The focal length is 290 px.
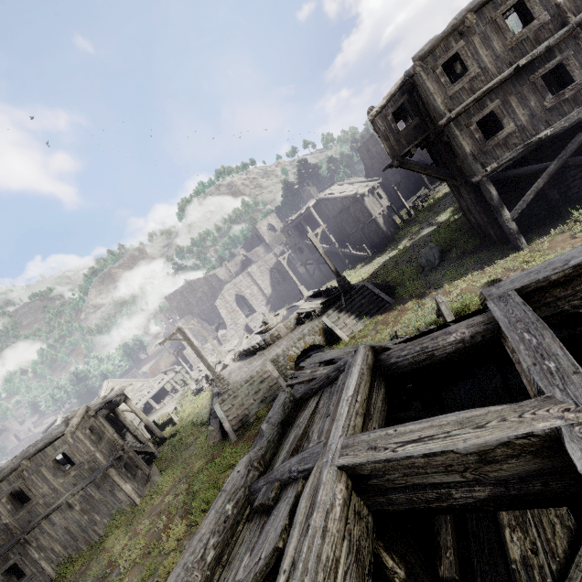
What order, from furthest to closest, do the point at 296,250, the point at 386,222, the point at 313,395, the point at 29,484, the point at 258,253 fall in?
the point at 258,253 > the point at 296,250 > the point at 386,222 > the point at 29,484 > the point at 313,395

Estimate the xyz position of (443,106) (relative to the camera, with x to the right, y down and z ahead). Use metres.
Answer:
(6.50, -7.86, 12.48)

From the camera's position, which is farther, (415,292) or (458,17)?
(415,292)

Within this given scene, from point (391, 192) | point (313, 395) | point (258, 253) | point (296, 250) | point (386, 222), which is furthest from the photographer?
point (258, 253)

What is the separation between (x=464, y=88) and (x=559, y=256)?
459 inches

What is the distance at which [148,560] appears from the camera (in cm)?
1066

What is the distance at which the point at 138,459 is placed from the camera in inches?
683

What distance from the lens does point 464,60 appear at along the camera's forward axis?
1182cm

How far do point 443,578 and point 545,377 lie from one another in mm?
3774

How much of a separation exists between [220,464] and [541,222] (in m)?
18.9

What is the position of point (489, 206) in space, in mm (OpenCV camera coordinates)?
(10051, -4297, 14848)

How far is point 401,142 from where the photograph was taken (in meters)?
15.4

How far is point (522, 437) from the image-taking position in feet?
7.89

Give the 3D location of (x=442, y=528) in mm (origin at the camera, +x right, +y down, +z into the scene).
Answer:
(2518, 3946, 4868)

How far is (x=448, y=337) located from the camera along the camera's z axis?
16.0ft

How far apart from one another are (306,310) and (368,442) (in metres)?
16.9

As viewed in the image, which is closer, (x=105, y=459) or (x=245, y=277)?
(x=105, y=459)

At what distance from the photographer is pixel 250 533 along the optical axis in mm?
3921

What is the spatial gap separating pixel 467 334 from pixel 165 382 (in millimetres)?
36752

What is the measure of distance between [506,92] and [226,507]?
646 inches

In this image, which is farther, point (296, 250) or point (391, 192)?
point (391, 192)

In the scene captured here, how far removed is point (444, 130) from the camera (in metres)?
13.4

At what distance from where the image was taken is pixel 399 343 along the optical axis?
6.16 meters
